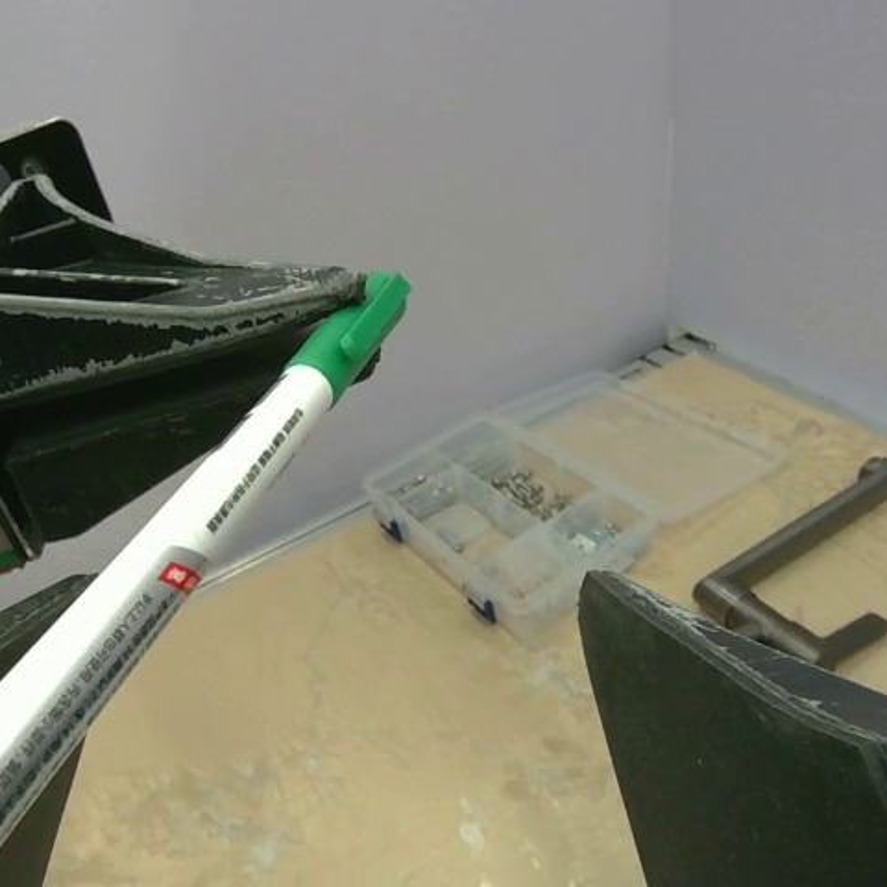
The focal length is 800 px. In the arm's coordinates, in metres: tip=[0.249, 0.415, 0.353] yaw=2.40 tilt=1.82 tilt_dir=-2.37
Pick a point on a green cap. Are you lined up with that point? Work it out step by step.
Green cap: pixel (339, 350)
Going straight down, the gripper lands at: (340, 596)
Error right in the image: about 0.009 m
Error up in the image: about 0.019 m
Image right, in the arm's axes = (cos(yaw), sin(yaw)) = (cos(2.40), sin(2.40)) = (-0.737, 0.675)
Image up, in the arm's axes = (-sin(yaw), cos(yaw)) = (-0.675, -0.737)
Move = error right * image right + error up * image up = 0.009 * (-0.737, 0.675) + 0.019 * (-0.675, -0.737) = (-0.019, -0.008) m
Goal = tip + move = (0.249, 0.415) + (-0.019, -0.008) = (0.230, 0.407) m
Length of the move = sqrt((-0.019)^2 + (-0.008)^2) = 0.021 m
Lined up (within 0.02 m)? 0.021 >= 0.02, so no
